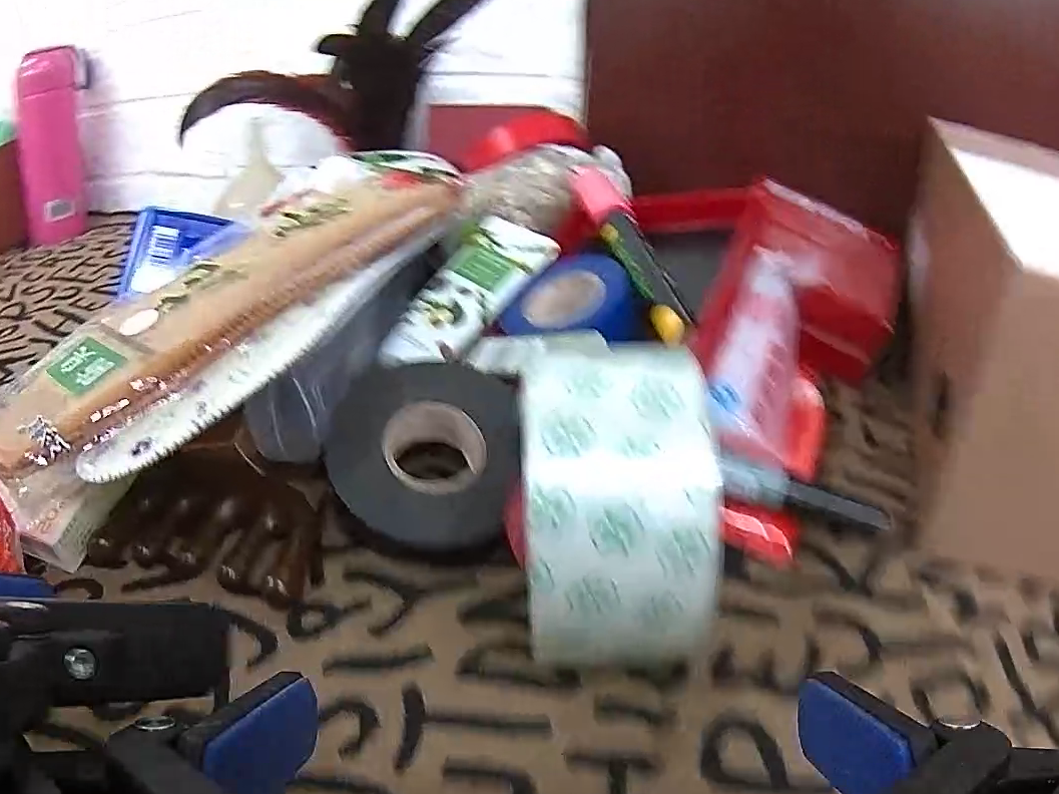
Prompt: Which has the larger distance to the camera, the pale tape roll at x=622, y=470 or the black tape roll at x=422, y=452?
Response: The farther one is the black tape roll.

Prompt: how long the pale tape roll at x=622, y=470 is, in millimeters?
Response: around 82 mm

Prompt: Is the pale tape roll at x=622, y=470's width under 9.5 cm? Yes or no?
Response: yes

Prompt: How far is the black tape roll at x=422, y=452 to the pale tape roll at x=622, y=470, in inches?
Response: Around 4.8 in.

